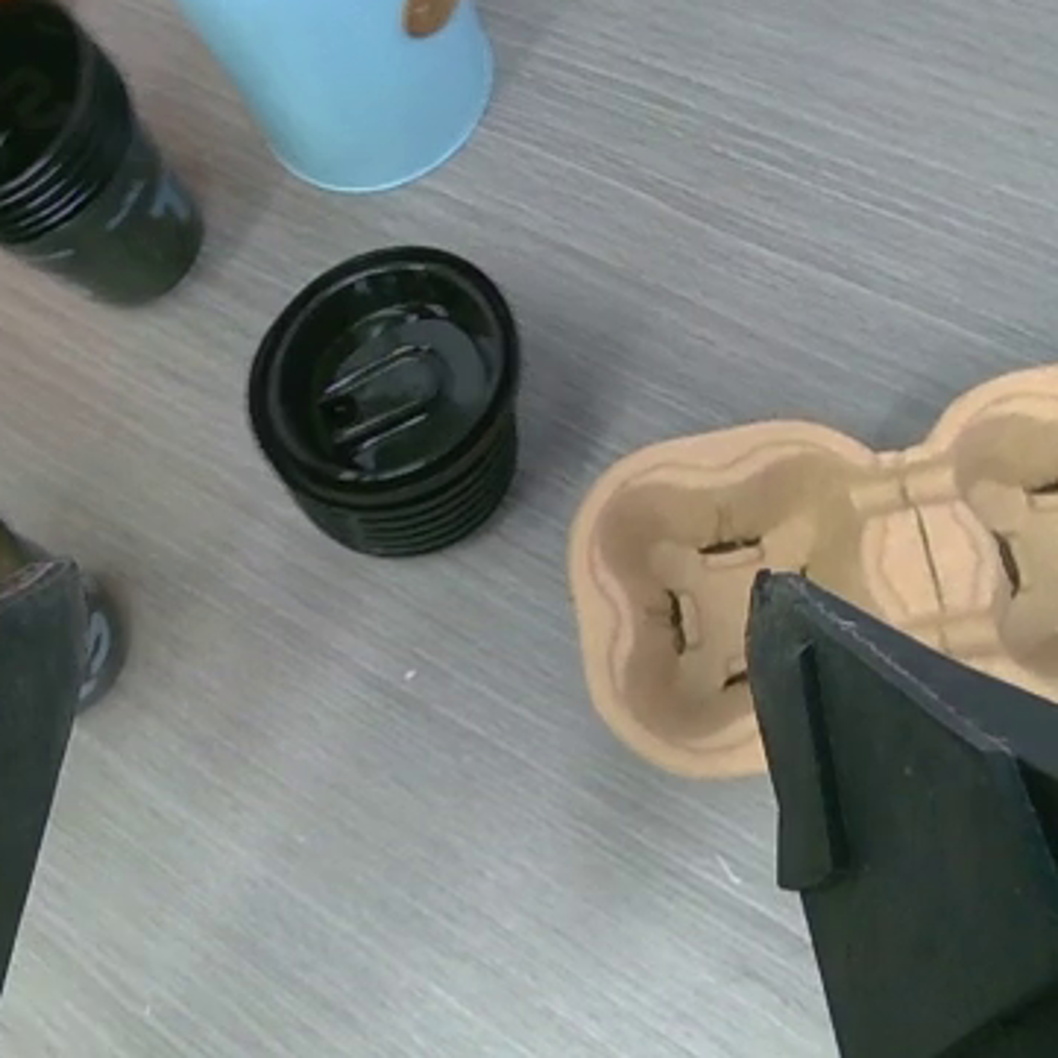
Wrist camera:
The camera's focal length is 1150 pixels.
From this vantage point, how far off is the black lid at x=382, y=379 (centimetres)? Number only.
38.8
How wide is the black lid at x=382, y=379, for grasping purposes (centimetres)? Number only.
9.2
